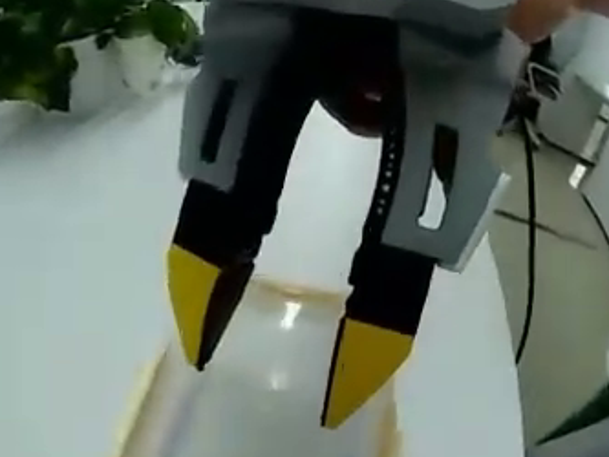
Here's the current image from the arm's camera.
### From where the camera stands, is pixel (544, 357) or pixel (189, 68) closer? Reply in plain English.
Pixel (189, 68) is in front.

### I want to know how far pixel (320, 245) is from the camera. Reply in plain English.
13.1 in or so.

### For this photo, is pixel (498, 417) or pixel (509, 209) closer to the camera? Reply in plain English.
The nearer one is pixel (498, 417).

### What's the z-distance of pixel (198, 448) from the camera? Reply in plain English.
About 7.5 in from the camera.

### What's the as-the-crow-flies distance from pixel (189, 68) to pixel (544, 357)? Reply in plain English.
They're about 57.7 in apart.

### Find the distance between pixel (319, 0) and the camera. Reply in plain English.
About 3.6 in.

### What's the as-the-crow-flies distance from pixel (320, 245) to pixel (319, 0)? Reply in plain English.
~9.9 in

